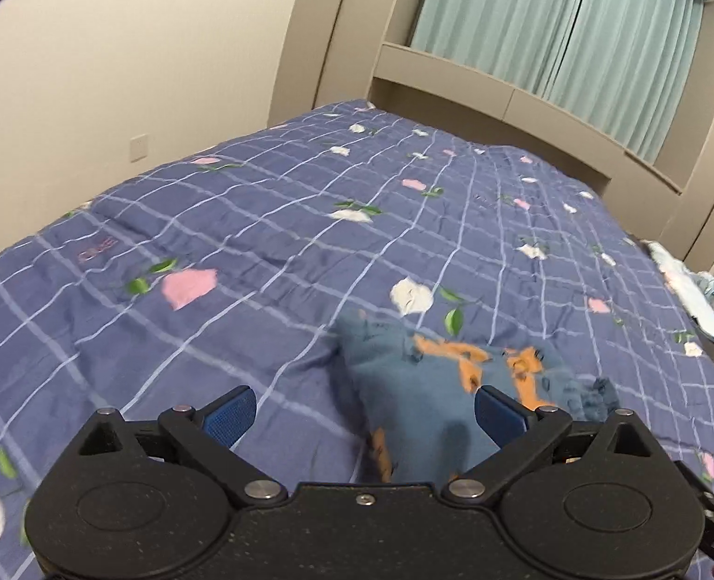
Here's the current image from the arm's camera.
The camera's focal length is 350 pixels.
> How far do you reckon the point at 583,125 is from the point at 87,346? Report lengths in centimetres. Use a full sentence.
In the real scene, the point at 583,125 and the point at 87,346 are separated by 194.6 cm, point to point.
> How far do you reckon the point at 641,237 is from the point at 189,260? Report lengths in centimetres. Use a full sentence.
In the real scene, the point at 641,237 and the point at 189,260 are separated by 213.1 cm, point to point.
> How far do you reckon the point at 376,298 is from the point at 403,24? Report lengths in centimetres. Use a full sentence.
In the real scene, the point at 376,298 and the point at 403,24 are separated by 200.9 cm, point to point.
